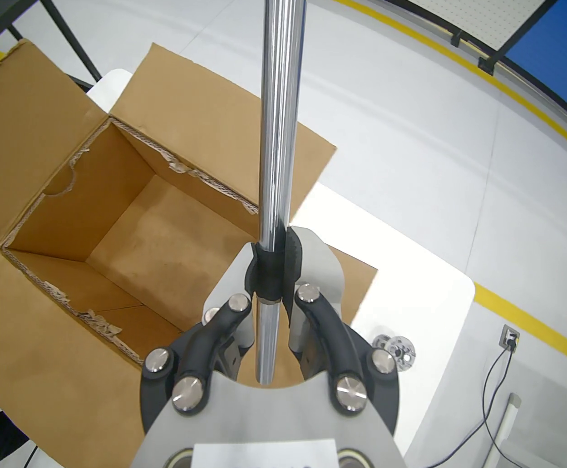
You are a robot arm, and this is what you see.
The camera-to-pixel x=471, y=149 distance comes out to 4.4 feet.
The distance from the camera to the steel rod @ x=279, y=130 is 0.3 feet.
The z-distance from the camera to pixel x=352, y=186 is 3.8 feet.
